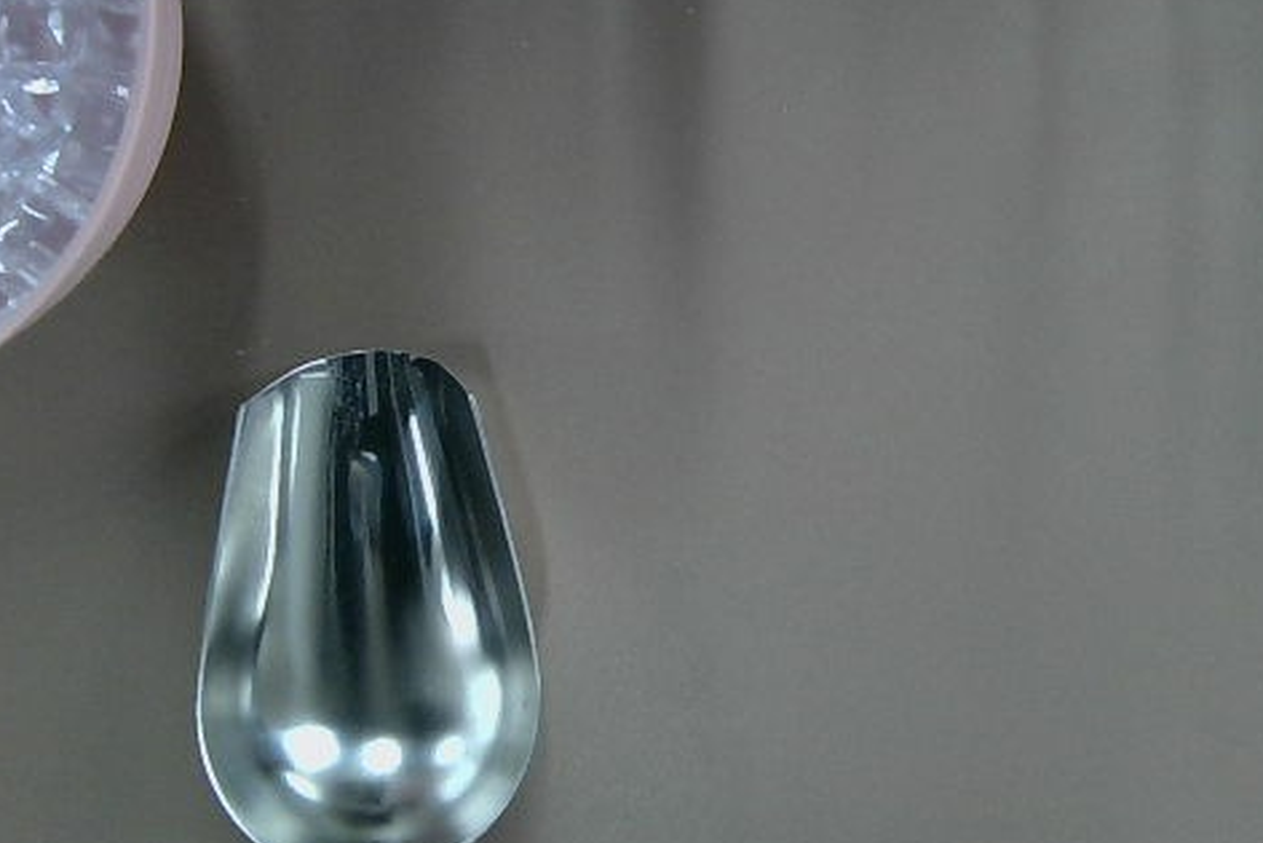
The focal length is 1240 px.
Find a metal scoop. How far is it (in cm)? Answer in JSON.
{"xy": [370, 670], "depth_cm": 35.6}
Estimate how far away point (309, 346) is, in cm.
37.9
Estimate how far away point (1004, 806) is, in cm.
39.7
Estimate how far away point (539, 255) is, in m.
0.38
